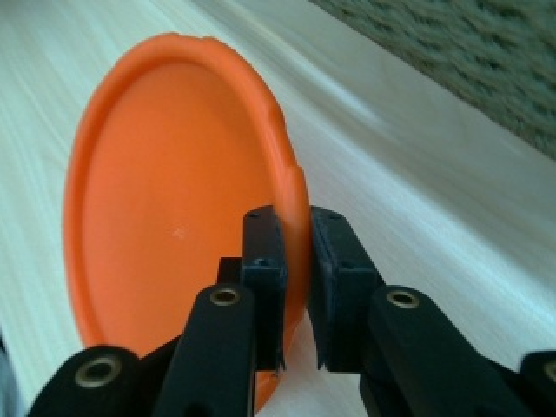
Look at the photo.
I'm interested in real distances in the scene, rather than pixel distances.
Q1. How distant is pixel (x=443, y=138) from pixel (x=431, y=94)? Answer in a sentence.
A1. The Euclidean distance from pixel (x=431, y=94) to pixel (x=443, y=138) measures 2.3 cm.

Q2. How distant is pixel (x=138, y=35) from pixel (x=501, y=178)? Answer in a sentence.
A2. The Euclidean distance from pixel (x=501, y=178) to pixel (x=138, y=35) measures 23.0 cm.

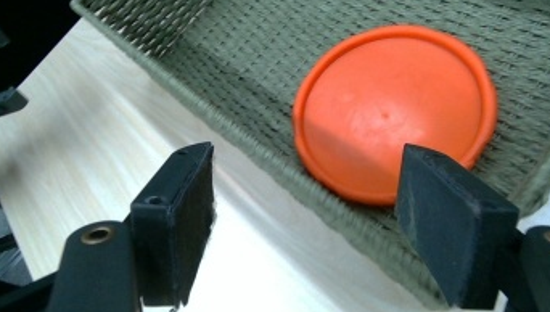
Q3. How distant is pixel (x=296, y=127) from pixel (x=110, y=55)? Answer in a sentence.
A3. The Euclidean distance from pixel (x=110, y=55) to pixel (x=296, y=127) measures 33.2 cm.

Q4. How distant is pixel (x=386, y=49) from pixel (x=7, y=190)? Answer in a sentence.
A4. The Euclidean distance from pixel (x=7, y=190) to pixel (x=386, y=49) measures 49.3 cm.

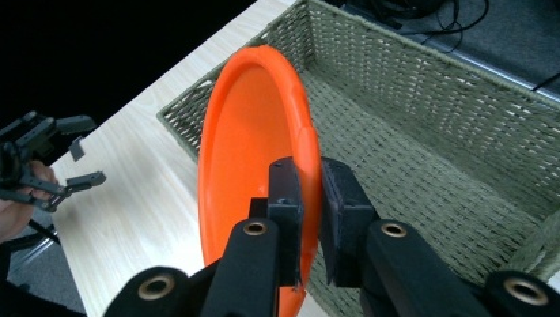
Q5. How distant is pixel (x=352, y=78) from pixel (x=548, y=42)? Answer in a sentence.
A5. The Euclidean distance from pixel (x=548, y=42) to pixel (x=352, y=78) measures 139.8 cm.

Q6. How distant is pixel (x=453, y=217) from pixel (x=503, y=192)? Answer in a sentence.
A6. The Euclidean distance from pixel (x=503, y=192) to pixel (x=453, y=217) measures 6.3 cm.

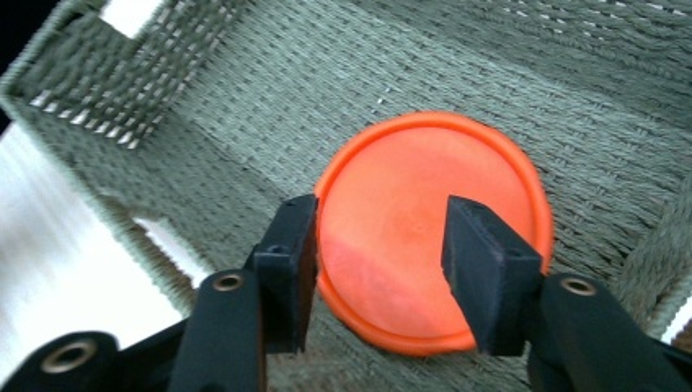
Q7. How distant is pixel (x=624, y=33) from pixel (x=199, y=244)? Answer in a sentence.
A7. The Euclidean distance from pixel (x=199, y=244) to pixel (x=624, y=33) measures 28.5 cm.

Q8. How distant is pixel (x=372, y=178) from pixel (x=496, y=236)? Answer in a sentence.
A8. The Euclidean distance from pixel (x=496, y=236) to pixel (x=372, y=178) measures 15.9 cm.

